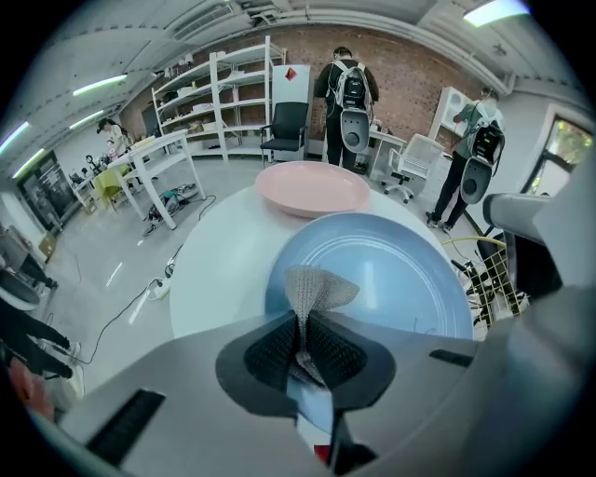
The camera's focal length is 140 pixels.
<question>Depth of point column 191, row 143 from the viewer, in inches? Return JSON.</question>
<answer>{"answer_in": 85.3}</answer>
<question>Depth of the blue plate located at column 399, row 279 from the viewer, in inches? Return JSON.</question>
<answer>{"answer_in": 6.8}</answer>
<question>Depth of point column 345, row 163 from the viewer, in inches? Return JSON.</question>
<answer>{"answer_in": 69.0}</answer>
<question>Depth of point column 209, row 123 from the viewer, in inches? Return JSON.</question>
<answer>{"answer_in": 70.4}</answer>
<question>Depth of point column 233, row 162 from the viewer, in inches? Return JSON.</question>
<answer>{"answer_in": 84.3}</answer>
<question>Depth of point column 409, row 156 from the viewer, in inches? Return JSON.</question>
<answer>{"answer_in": 50.9}</answer>
